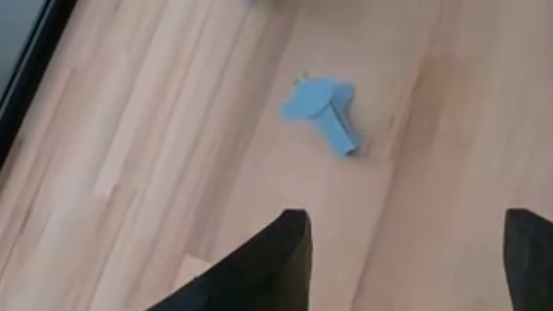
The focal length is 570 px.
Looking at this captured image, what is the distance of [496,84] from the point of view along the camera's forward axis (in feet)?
1.038

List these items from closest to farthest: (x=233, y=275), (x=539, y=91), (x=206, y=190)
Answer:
(x=233, y=275) → (x=539, y=91) → (x=206, y=190)

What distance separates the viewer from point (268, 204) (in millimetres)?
379

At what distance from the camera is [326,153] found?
367 mm

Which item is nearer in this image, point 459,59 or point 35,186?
point 459,59

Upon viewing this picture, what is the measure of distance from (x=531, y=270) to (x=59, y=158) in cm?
48.3

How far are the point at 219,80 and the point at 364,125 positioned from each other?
0.134 metres

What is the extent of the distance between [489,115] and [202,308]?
28.0cm

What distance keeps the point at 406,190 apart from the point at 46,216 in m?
0.317

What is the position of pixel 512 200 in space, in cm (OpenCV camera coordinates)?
(12.8, 2.5, 29.1)

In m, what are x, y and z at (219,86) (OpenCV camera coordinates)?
(-0.041, -0.053, 0.439)

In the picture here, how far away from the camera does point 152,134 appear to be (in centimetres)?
46.2

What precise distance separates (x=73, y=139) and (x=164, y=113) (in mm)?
100

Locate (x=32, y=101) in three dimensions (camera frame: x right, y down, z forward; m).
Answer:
(-0.226, -0.051, 0.566)

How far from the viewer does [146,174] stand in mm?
451

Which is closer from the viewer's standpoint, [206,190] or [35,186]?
[206,190]

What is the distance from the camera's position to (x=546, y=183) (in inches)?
11.15

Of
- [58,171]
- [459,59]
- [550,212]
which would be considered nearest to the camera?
[550,212]

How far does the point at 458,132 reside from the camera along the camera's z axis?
0.321 metres

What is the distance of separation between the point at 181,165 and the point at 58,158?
0.470 feet

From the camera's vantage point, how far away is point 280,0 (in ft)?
1.420

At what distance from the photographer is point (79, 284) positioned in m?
0.453

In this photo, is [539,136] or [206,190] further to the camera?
[206,190]
